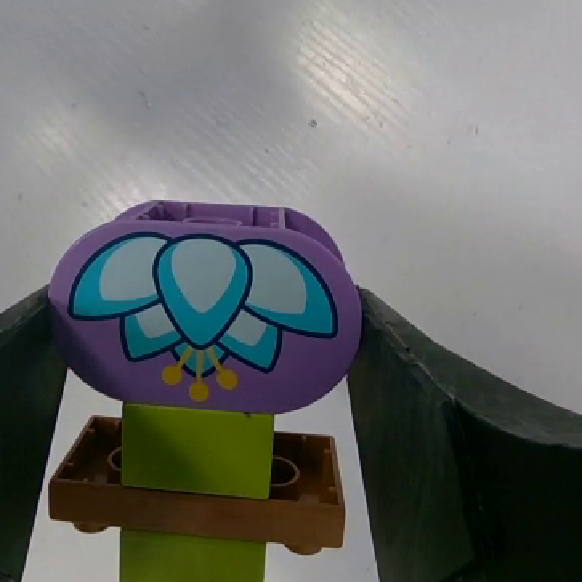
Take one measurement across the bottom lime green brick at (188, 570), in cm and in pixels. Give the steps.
True span ≈ 3.2 cm
Edge pixels: (121, 570), (263, 570)
Span in pixels = 263 - 121 = 142 px
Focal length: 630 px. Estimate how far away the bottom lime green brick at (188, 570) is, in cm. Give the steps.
Distance from the camera = focal length × true span / span in pixels = 630 × 3.2 / 142 = 14.2 cm
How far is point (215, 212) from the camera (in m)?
0.153
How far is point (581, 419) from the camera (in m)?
0.076
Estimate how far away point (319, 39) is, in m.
0.260
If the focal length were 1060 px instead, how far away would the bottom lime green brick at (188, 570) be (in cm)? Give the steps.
Distance from the camera = focal length × true span / span in pixels = 1060 × 3.2 / 142 = 23.9 cm
